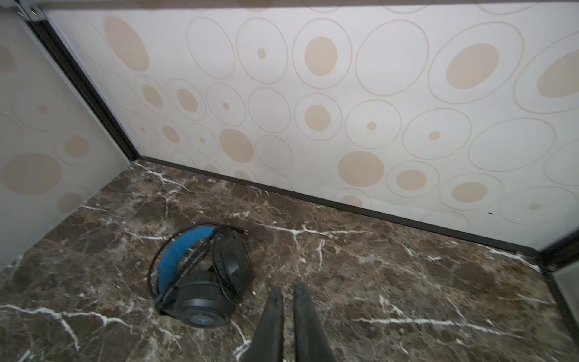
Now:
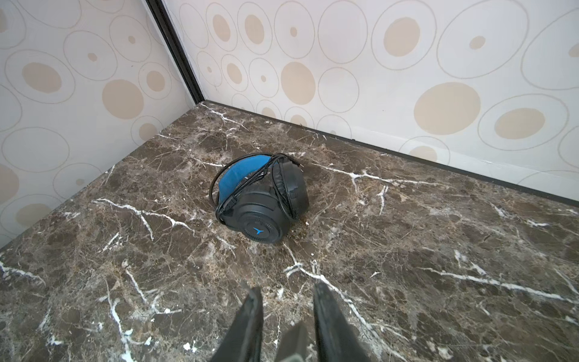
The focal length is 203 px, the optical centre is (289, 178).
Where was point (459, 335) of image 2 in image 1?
out of view
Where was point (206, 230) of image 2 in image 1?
[146, 322]
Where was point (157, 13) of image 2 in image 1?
[75, 78]
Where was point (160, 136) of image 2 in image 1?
[86, 208]
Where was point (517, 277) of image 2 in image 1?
[424, 311]
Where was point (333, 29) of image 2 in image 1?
[261, 107]
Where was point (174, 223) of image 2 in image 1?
[106, 322]
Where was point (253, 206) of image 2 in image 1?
[194, 300]
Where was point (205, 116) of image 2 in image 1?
[140, 178]
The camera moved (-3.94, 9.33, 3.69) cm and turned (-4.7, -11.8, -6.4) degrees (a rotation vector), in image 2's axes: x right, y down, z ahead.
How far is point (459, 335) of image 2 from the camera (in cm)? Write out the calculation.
Same point in image 1: out of view, so can't triangulate
Depth ≈ 26.3 cm
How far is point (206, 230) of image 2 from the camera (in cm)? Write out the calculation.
Same point in image 1: (146, 322)
Lens distortion: small, but non-square pixels can throw off triangulation
Depth ≈ 40.6 cm
